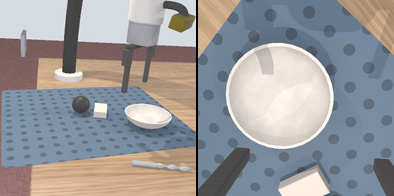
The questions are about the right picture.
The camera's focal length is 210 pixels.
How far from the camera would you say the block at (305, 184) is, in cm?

23.2

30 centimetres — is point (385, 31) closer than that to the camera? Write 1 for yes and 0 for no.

1

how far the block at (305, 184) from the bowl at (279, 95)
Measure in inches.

4.1

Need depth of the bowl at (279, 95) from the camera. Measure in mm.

226

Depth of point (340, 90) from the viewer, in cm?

22.2

